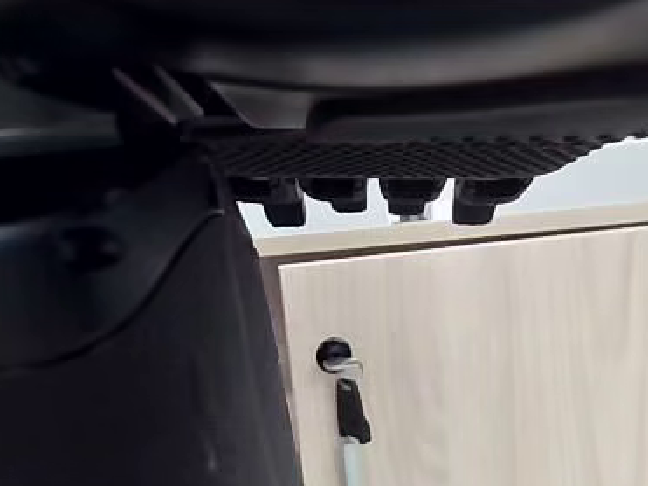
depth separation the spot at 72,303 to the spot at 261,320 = 2.2 cm
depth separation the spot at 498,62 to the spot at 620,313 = 36.4 cm
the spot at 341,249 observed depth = 44.2 cm
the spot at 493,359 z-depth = 42.9 cm
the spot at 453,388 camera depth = 43.5 cm
